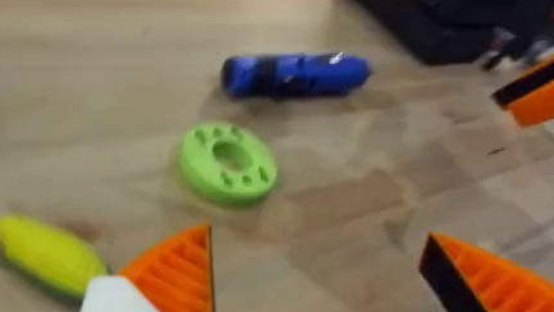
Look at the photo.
Q1. How much distance separates the camera from the yellow-green vegetable?
1. 61.7 centimetres
2. 28.2 centimetres
3. 12.9 centimetres
4. 135.0 centimetres
A1. 2

Q2. Could you tell me the width of the blue screwdriver?
1. 2.6 centimetres
2. 9.4 centimetres
3. 18.0 centimetres
4. 4.9 centimetres
A2. 4

Q3. please estimate depth for the blue screwdriver
1. 49.7 centimetres
2. 95.3 centimetres
3. 25.9 centimetres
A3. 1

